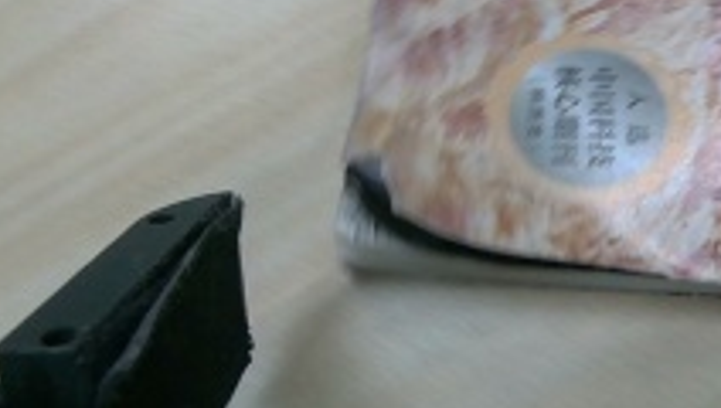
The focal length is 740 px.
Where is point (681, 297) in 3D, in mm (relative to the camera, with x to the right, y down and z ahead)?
(47, 14, 103)

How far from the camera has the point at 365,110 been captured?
0.126 m

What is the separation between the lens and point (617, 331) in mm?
104

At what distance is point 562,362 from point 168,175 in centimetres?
7.3

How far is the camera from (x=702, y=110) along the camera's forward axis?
4.40 inches

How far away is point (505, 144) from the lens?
118mm

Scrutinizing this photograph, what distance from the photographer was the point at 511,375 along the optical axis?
106 millimetres

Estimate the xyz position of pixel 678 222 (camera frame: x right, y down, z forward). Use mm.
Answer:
(48, 3, 107)

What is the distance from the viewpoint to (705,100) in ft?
0.368

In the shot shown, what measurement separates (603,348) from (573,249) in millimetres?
15

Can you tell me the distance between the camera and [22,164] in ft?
0.460

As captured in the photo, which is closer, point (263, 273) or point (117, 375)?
point (117, 375)

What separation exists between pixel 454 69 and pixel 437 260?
34 millimetres

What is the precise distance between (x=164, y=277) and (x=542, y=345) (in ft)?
0.179

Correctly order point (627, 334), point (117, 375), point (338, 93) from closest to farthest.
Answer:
1. point (117, 375)
2. point (627, 334)
3. point (338, 93)

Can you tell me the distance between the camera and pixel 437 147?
0.395ft

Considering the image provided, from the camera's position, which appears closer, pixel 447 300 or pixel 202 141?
pixel 447 300

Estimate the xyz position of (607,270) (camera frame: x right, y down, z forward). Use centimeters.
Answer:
(3.7, 1.0, 10.7)

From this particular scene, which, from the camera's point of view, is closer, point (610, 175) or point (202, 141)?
point (610, 175)

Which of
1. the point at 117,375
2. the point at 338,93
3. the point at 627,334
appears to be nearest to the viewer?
the point at 117,375

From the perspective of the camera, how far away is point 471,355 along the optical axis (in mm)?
108

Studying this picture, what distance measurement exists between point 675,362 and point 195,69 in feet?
0.315
